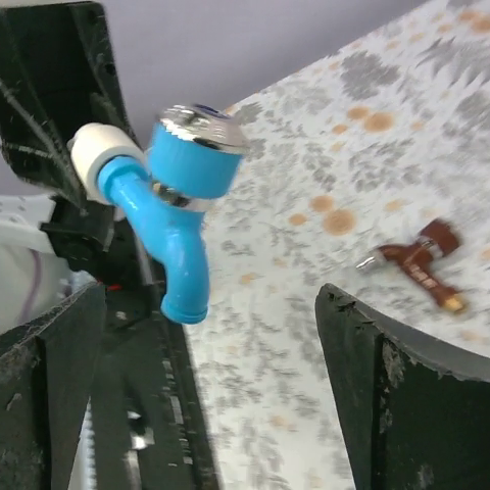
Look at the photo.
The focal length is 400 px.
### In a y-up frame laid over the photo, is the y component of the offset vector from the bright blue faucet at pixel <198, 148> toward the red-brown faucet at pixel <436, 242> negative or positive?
Negative.

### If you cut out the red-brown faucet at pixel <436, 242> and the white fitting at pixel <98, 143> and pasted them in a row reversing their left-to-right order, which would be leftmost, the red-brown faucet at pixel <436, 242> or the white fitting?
The red-brown faucet.

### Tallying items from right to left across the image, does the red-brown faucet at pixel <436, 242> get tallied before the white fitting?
Yes.

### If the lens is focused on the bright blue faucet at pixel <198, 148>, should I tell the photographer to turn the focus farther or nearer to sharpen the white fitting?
Farther.

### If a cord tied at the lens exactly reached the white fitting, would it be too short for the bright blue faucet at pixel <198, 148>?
No.

